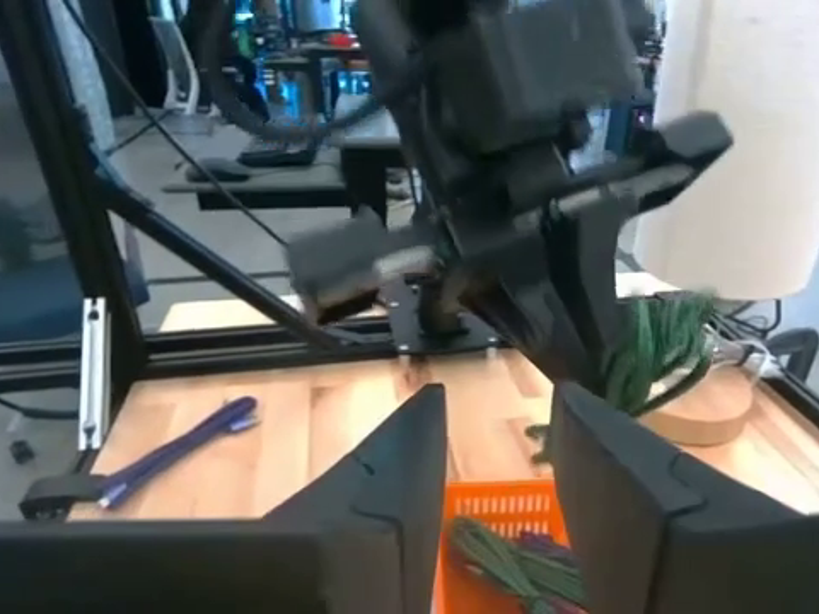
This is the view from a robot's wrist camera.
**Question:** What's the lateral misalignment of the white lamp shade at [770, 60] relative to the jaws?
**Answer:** Right: 21.5 cm.

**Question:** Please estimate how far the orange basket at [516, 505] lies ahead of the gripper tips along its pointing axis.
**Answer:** About 25.5 cm.

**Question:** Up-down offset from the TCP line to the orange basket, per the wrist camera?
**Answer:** Down: 24.0 cm.

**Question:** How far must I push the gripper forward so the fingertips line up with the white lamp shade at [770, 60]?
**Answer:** About 32.8 cm.

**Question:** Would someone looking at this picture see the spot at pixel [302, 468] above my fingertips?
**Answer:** No.

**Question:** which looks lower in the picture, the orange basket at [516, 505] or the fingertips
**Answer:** The orange basket at [516, 505].

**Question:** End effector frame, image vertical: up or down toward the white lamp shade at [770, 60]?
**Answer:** Up.

